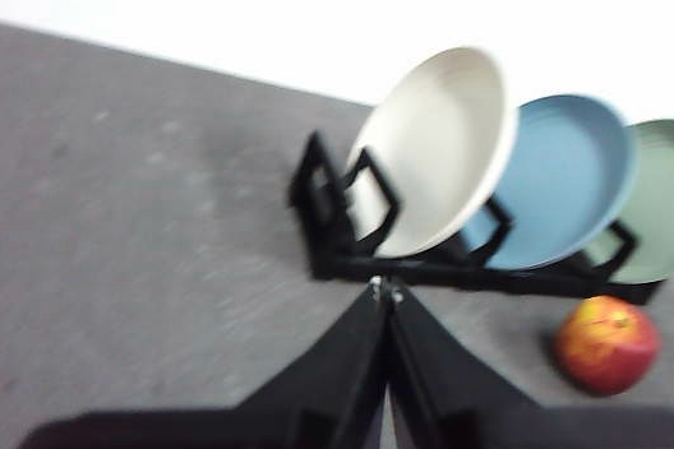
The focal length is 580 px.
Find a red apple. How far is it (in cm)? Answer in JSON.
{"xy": [608, 342], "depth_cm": 44.8}
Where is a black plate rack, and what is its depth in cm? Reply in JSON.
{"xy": [338, 255], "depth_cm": 47.2}
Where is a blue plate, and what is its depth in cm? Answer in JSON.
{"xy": [568, 179], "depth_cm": 56.4}
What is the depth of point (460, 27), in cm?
89.1
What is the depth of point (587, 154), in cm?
56.4
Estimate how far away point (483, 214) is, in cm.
57.4
